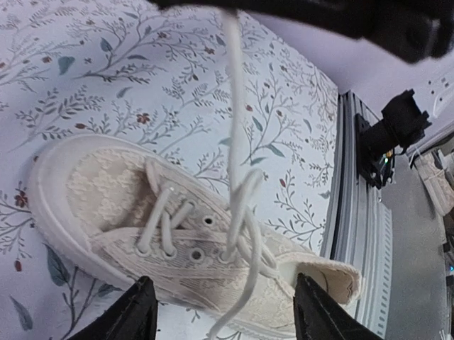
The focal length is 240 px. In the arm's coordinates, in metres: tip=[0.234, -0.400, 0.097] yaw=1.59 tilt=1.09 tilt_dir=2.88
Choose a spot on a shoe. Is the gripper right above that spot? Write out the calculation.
Shoe: at (101, 191)
Spot straight below the gripper: (195, 292)
Error right in the image ≈ -0.061 m
Error up in the image ≈ 0.054 m
Image right, in the arm's axes = (cos(yaw), sin(yaw)) = (cos(1.59), sin(1.59)) = (-0.019, 1.000)
Image up, in the arm's axes = (-sin(yaw), cos(yaw)) = (-1.000, -0.019)
Move = error right × image right + error up × image up = -0.061 × (-0.019, 1.000) + 0.054 × (-1.000, -0.019) = (-0.053, -0.062) m
Goal = tip + move = (0.234, -0.400) + (-0.053, -0.062) = (0.181, -0.462) m
Length of the move = √((-0.053)² + (-0.062)²) = 0.082 m
Lined up (within 0.02 m)? 0.082 ≥ 0.02, so no
